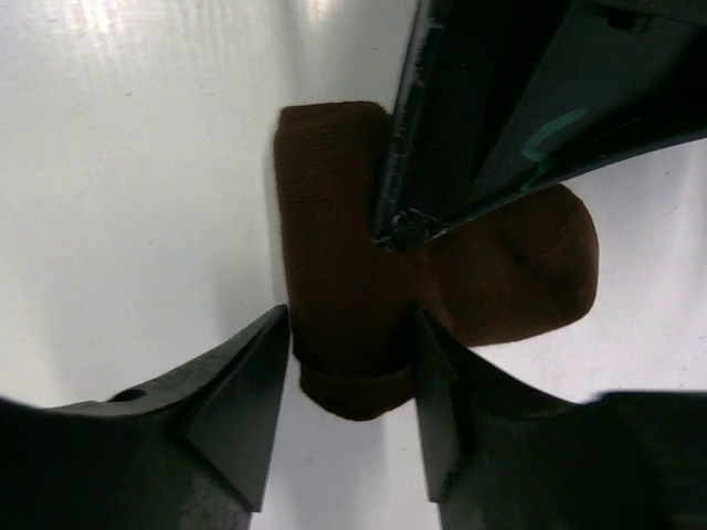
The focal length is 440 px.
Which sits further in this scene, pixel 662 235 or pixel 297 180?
pixel 662 235

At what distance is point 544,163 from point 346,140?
5.4cm

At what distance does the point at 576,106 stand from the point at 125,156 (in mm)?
125

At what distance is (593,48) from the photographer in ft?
0.286

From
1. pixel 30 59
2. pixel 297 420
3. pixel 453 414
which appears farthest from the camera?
pixel 297 420

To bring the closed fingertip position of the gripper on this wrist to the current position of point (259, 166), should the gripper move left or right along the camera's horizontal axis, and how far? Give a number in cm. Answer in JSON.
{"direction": "left", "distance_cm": 2.9}

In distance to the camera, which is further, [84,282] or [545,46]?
[84,282]

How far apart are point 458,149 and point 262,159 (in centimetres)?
6.6

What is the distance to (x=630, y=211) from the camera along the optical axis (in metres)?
0.183

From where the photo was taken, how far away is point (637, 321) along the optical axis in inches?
8.01

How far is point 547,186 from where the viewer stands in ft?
0.369

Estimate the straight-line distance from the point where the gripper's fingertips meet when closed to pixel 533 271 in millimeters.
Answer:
69

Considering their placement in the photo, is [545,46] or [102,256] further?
[102,256]

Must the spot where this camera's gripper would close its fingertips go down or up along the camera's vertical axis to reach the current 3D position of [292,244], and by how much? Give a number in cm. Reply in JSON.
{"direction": "up", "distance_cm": 2.4}

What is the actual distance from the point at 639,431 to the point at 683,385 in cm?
24.9

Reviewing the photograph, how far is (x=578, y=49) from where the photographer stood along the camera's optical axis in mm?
87

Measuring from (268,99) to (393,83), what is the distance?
0.042 m

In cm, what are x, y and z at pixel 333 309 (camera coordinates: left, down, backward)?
(0.9, 1.5, -13.5)

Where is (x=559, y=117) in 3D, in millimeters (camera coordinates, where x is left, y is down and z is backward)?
(-45, -34, -99)

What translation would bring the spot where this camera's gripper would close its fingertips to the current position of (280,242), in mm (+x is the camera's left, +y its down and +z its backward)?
(23, -26, -2)

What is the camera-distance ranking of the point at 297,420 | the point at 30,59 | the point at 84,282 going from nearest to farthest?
the point at 30,59
the point at 84,282
the point at 297,420

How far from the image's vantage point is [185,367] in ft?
0.303

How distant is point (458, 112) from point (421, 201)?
2.8 cm

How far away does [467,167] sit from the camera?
0.112m

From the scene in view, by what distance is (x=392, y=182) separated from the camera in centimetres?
11.6

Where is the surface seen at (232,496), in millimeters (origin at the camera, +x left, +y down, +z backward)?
(27, 48, -88)

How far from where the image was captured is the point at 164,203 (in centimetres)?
13.8
